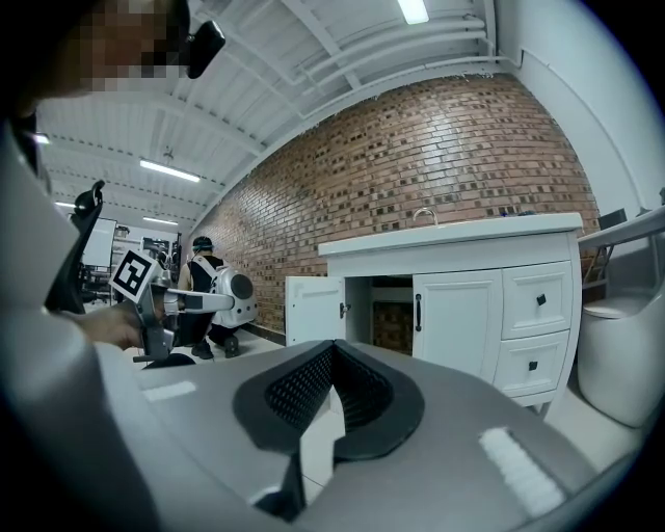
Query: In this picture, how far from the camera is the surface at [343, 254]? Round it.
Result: ~23 inches
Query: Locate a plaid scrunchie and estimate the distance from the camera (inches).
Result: I can't answer that: there isn't a plaid scrunchie in the photo.
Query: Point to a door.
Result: [315, 309]
